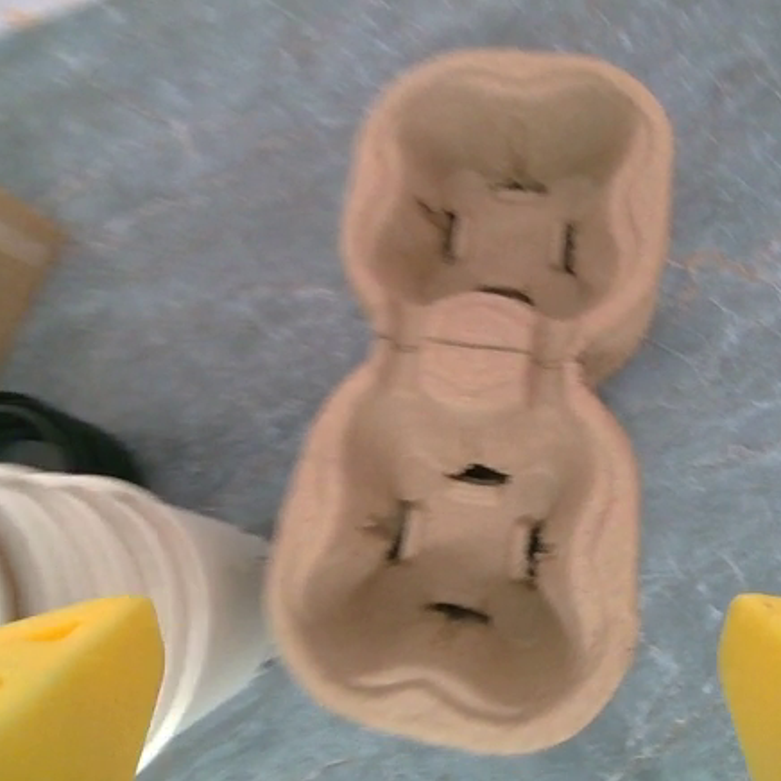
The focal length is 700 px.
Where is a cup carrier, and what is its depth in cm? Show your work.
Location: (466, 405)
Endpoints: (440, 746), (495, 51)
Size in the image = √((495 - 440)² + (746 - 51)²) = 697 px
Actual size ≈ 21.5 cm
Depth = focal length × actual size / size in the image = 700 × 21.5 / 697 = 21.6 cm
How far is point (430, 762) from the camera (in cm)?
27.1
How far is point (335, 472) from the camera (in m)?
0.209
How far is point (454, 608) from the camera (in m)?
0.231
